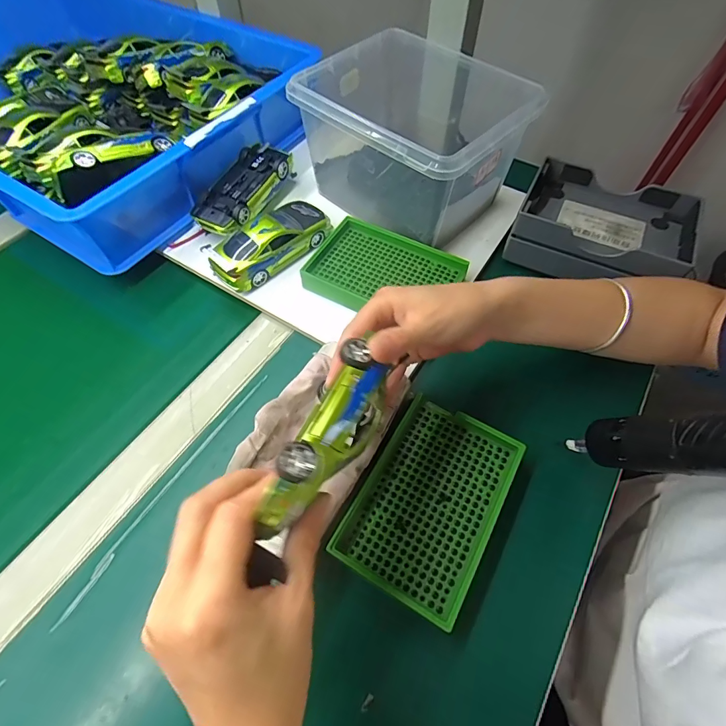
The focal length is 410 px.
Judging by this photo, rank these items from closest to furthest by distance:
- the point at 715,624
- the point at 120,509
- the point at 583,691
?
the point at 715,624
the point at 120,509
the point at 583,691

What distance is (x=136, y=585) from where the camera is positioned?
28.2 cm

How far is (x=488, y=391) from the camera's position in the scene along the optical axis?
386 millimetres

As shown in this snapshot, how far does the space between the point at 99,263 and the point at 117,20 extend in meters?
0.556

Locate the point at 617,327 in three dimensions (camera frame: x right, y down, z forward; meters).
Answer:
(0.195, -0.027, 0.312)

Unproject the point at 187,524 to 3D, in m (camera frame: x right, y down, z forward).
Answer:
(-0.076, 0.070, 0.176)

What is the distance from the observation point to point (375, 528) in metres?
0.286

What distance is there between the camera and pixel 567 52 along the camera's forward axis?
531mm

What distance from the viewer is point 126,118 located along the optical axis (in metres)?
0.534

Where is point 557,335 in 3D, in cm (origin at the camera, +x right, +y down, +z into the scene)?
(14.9, -2.1, 31.2)

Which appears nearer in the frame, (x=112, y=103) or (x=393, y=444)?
(x=393, y=444)

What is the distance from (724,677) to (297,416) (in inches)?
11.04

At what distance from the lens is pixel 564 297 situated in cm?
29.4

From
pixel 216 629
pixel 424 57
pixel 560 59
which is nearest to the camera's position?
pixel 216 629

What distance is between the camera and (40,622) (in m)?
0.266

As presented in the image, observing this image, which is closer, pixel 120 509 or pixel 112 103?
pixel 120 509

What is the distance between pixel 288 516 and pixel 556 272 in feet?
1.194

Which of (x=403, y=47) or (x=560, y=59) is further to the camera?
(x=560, y=59)

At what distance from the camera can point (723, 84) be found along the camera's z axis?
0.625 m

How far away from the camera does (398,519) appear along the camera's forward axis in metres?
0.289

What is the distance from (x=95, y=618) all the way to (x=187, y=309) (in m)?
0.273

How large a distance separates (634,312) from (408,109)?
13.86 inches

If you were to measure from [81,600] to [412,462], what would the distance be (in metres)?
0.244
